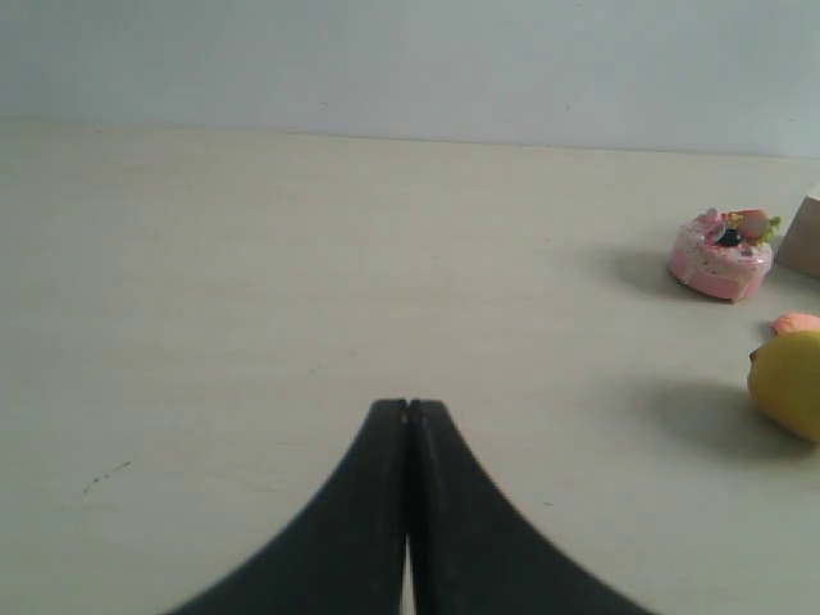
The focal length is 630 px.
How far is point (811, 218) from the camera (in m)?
0.455
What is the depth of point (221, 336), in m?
0.363
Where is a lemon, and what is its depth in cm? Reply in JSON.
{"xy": [784, 374], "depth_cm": 31.5}
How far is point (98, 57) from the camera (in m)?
0.583
